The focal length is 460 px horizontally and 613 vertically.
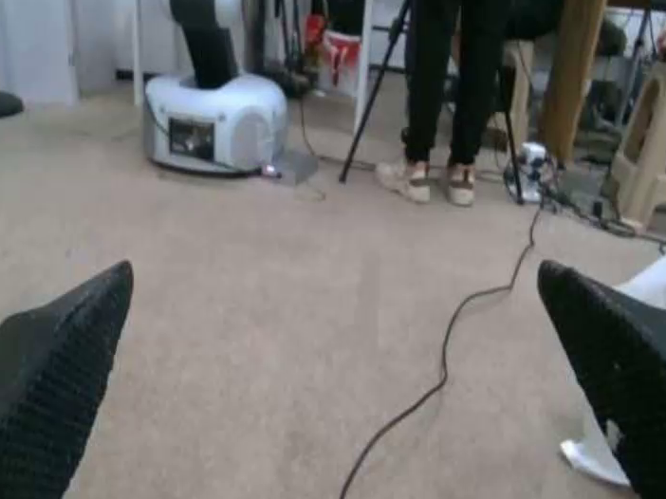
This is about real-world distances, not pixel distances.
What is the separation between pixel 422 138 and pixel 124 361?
1.284 m

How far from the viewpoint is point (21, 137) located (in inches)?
69.89

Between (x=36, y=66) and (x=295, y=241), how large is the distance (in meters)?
1.750

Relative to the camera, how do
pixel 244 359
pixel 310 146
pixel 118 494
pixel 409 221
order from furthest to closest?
pixel 310 146 > pixel 409 221 > pixel 244 359 > pixel 118 494

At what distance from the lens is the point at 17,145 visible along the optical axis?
66.52 inches

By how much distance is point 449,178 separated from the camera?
1876 mm

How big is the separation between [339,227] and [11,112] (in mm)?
1590

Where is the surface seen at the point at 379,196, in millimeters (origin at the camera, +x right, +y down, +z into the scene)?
(168, -145, 1746)

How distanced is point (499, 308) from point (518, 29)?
4.862ft

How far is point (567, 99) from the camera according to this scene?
2.586m

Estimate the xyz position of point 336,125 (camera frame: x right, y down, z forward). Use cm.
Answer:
(1.5, -49.5, 250.6)

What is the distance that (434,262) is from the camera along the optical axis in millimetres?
1376

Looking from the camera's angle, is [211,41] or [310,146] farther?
[310,146]

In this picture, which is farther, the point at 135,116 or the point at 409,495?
the point at 135,116

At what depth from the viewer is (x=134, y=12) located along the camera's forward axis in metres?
2.348

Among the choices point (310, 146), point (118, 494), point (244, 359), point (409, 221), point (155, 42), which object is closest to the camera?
point (118, 494)

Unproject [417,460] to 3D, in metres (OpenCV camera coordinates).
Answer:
(0.141, 0.265, 0.777)

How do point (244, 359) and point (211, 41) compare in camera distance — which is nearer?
point (244, 359)

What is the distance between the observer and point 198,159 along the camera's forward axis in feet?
5.471

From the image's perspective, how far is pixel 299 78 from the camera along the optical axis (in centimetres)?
303.3

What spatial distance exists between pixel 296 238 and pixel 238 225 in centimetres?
18.0

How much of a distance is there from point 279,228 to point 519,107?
5.370ft

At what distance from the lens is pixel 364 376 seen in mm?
928
